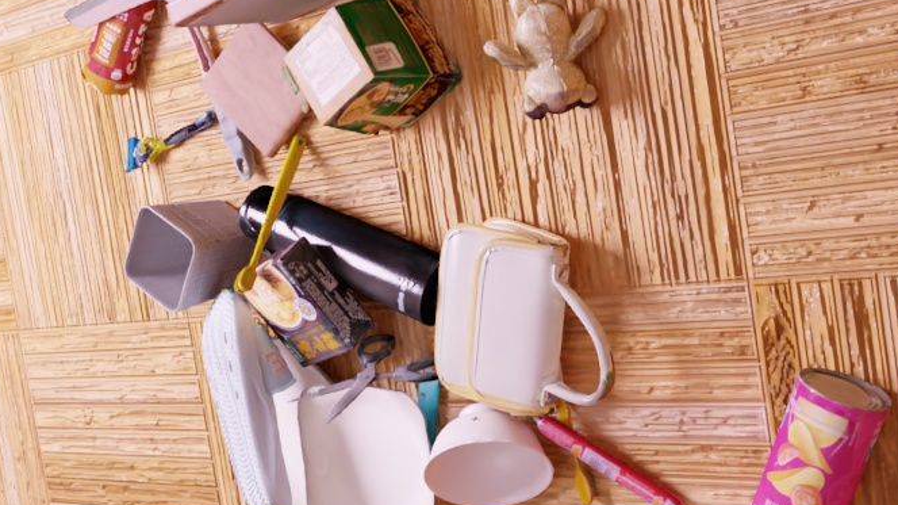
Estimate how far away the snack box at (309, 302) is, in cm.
123.1
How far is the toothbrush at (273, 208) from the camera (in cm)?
122.6
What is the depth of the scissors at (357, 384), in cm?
117.2
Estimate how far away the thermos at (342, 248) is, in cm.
122.9
